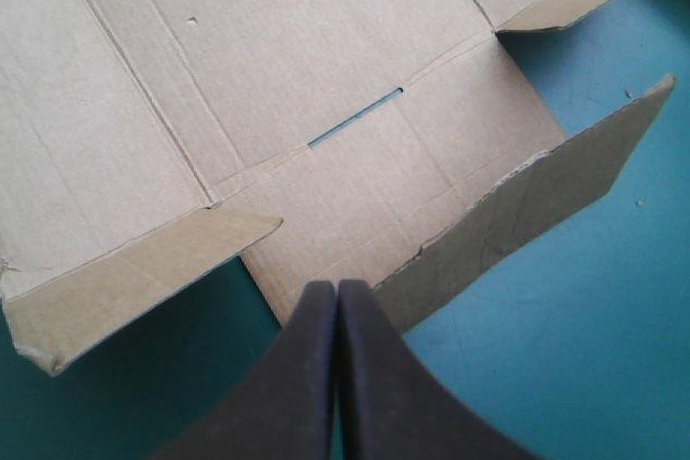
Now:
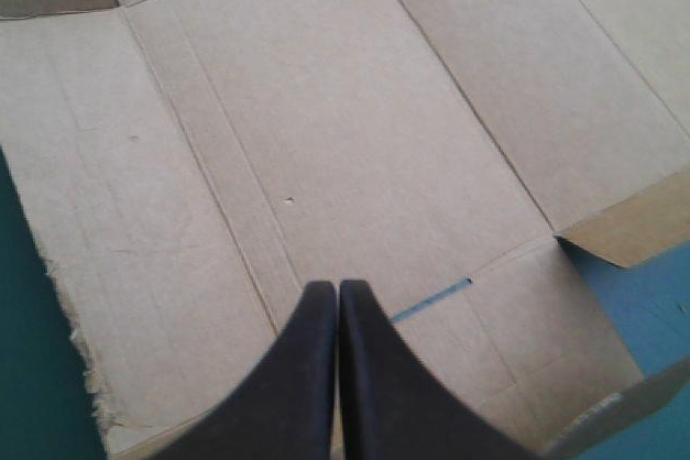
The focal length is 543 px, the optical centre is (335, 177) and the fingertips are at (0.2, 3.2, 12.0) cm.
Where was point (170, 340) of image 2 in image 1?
[64, 179]
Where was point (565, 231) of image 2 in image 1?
[504, 24]
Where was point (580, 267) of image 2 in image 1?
[521, 64]
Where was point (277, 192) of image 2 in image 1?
[177, 11]
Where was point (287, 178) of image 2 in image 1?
out of view
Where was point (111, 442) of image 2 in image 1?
[5, 287]
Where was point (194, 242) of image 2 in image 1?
[82, 74]
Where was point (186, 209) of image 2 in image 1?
[69, 38]
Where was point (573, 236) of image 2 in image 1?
[513, 24]
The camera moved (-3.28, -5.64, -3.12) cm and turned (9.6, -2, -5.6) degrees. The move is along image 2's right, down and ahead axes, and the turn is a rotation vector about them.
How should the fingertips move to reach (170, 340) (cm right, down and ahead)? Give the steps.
Match in image 1: (64, 179)
Lens distortion: small
Corrected for the turn = (64, 179) rotated by (-9.6, 2, 5.6) degrees = (81, 244)
Parallax in y = 244 - 340 = -96 px
Pixels from centre = 244 - 177 = 67 px
Depth = (focal length * move down - pixels from centre * move ahead) / parallax = (543 * (-5.64) - 67 * (-3.12)) / (-96) = (-3062.52 - (-209.04)) / (-96) = -2853.48 / (-96) = 29.7 cm
Right of the camera = (x - centre x) * depth / focal length = (170 - 335) * 29.7 / 543 = -9.0 cm
Down from the camera = (y - centre y) * depth / focal length = (340 - 177) * 29.7 / 543 = 8.9 cm
Offset = (right, down, depth) - fingertips = (-9.0, 8.9, 29.7) - (0.2, 3.2, 12.0) = (-9.2, 5.7, 17.7) cm
If I closed now, would that point be between the fingertips? no
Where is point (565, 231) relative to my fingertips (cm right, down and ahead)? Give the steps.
Match in image 1: (504, 24)
Lens distortion: small
Corrected for the turn = (504, 24) rotated by (-9.6, 2, 5.6) degrees = (529, 135)
Parallax in y = 135 - 231 = -96 px
Pixels from centre = 135 - 177 = -42 px
Depth = (focal length * move down - pixels from centre * move ahead) / parallax = (543 * (-5.64) - (-42) * (-3.12)) / (-96) = (-3062.52 - 131.04) / (-96) = -3193.56 / (-96) = 33.3 cm
Right of the camera: about 13.9 cm
Down from the camera: about 3.3 cm
Offset = (right, down, depth) - fingertips = (13.9, 3.3, 33.3) - (0.2, 3.2, 12.0) = (13.7, 0.1, 21.3) cm
If I closed now, would that point be between the fingertips? no
